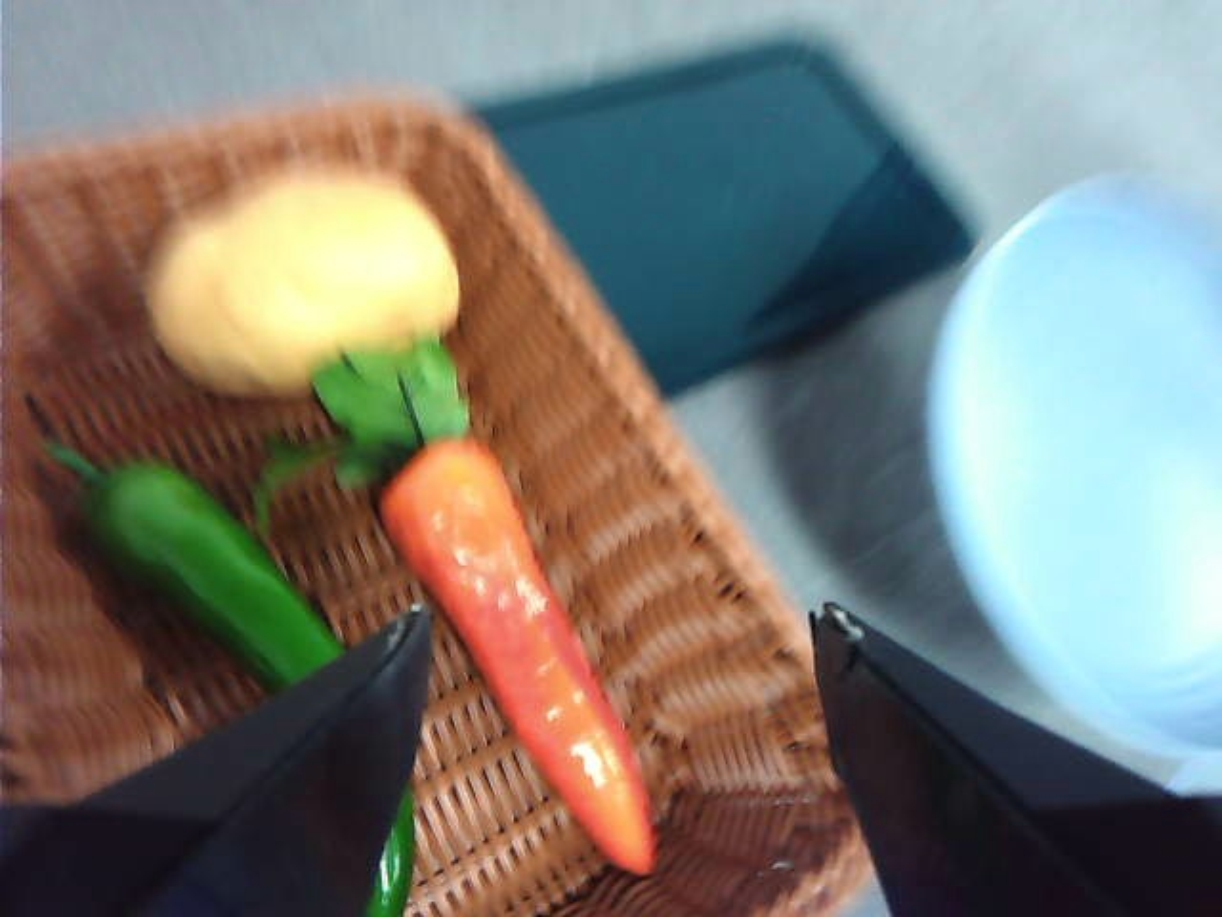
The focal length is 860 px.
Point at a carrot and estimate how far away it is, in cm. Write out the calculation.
Pixel: (508, 621)
Endpoints: (421, 451), (620, 866)
Size in the image = √((620 − 421)² + (866 − 451)²) = 460 px
True size ≈ 13.8 cm
Distance from the camera = focal length × true size / size in the image = 860 × 13.8 / 460 = 25.8 cm
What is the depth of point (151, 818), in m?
0.070
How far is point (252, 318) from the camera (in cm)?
25.2
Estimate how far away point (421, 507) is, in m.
0.259
